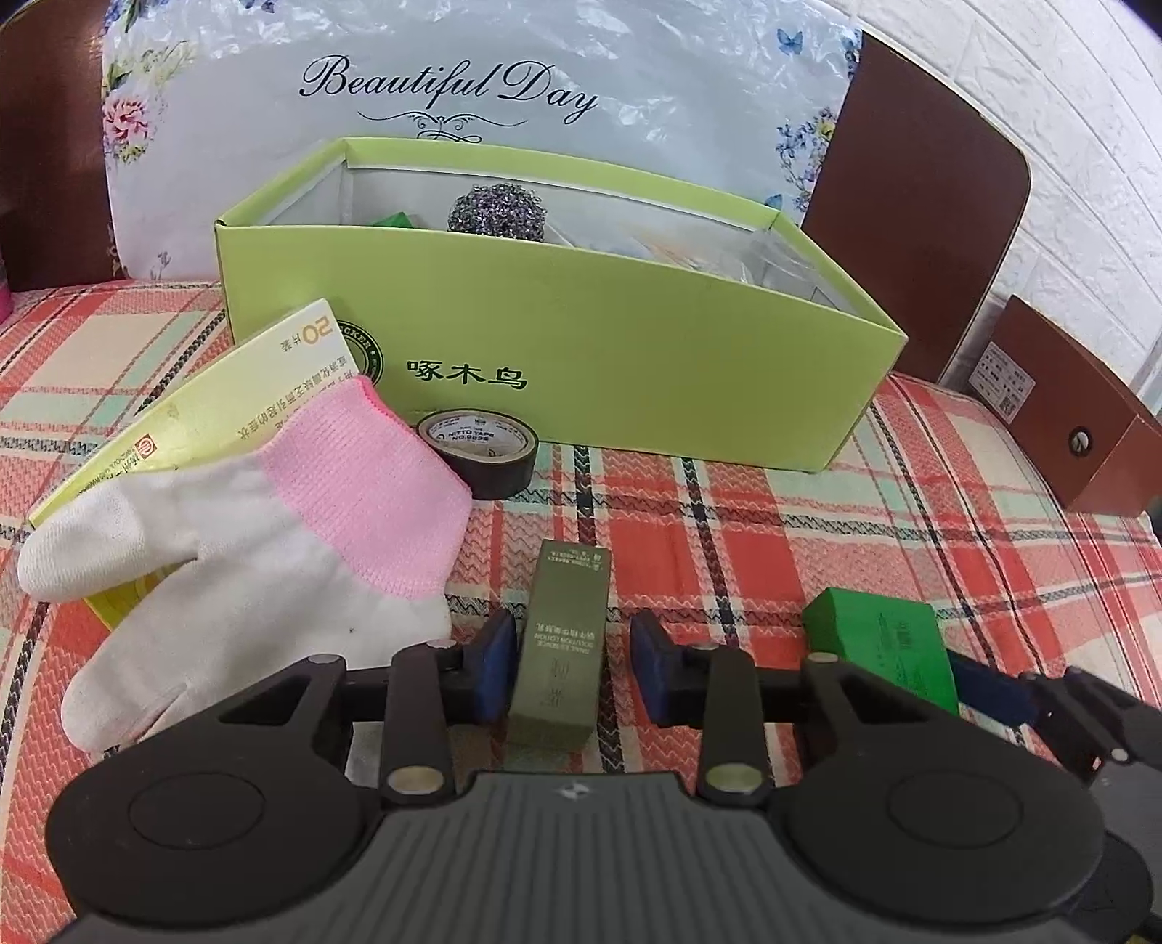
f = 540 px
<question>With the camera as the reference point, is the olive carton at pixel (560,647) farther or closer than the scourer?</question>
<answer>Closer</answer>
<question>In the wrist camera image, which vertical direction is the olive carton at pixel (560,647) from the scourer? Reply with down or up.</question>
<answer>Down</answer>
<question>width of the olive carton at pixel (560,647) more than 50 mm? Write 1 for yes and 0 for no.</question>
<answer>0</answer>
